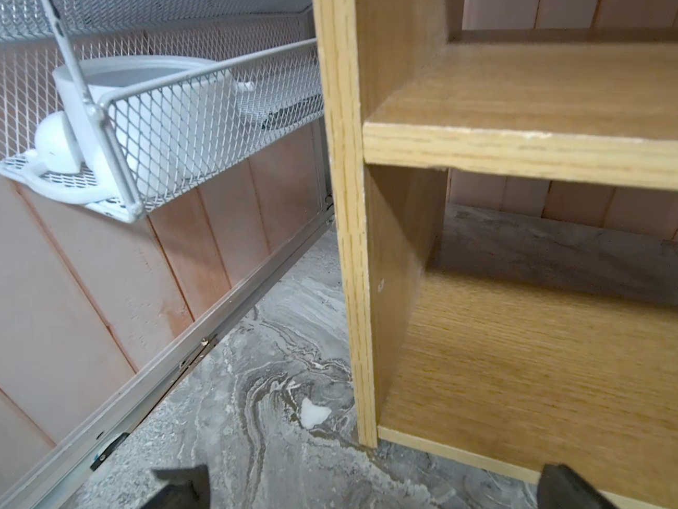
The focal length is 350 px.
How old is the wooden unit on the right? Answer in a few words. Can't tell from the photo.
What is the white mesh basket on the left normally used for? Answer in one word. Storage
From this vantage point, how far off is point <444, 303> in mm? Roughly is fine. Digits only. 253
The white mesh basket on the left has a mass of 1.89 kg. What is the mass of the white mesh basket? The white mesh basket has a mass of 1.89 kg.
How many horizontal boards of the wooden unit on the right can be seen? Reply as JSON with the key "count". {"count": 2}
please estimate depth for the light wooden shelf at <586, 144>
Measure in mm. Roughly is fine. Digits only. 83
